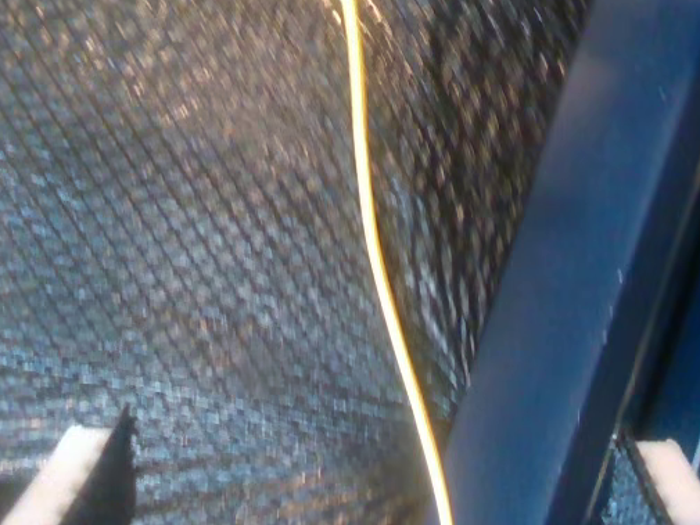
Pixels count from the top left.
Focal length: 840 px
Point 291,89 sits 39.4 cm from the camera.
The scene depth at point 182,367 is 40.2 cm.
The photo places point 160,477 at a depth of 40.3 cm.
